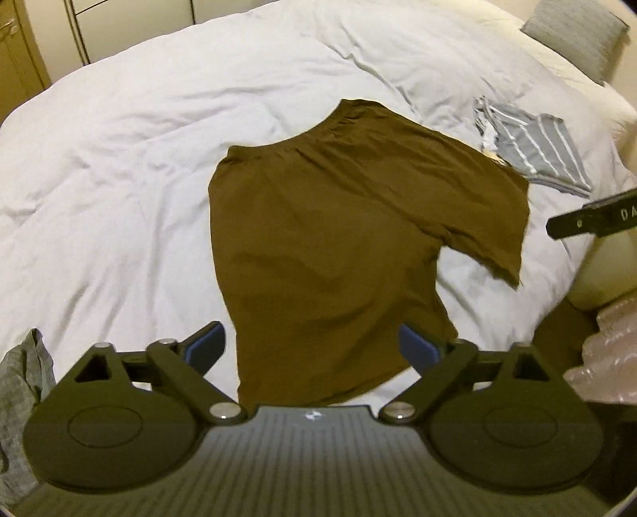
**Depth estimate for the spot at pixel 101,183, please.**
roughly 15.8 inches

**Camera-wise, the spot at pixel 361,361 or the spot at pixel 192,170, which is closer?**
the spot at pixel 361,361

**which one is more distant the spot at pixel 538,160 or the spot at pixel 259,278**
the spot at pixel 538,160

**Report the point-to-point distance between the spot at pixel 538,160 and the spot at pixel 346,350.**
roughly 22.5 inches

